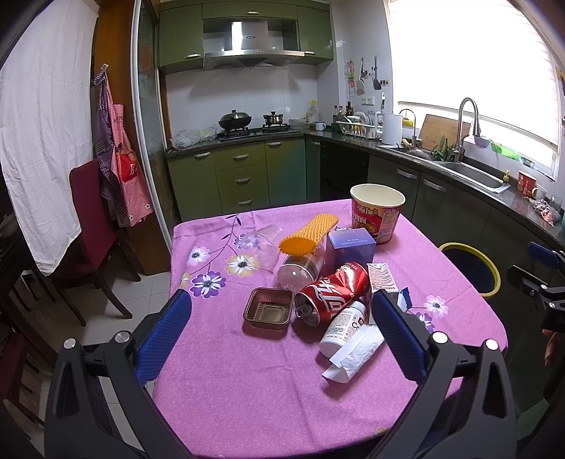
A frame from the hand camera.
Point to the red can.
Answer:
column 332, row 291
